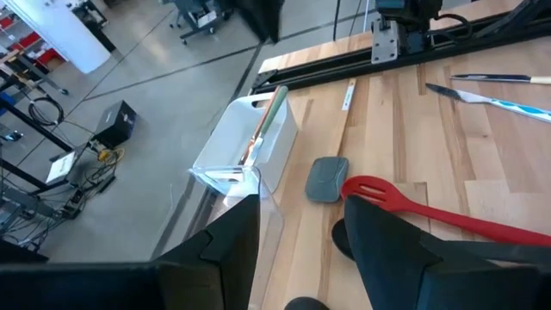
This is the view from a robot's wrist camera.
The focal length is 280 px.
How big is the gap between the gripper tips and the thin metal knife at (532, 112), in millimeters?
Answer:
Measured at the fingertips, my distance to the thin metal knife at (532, 112) is 434 mm.
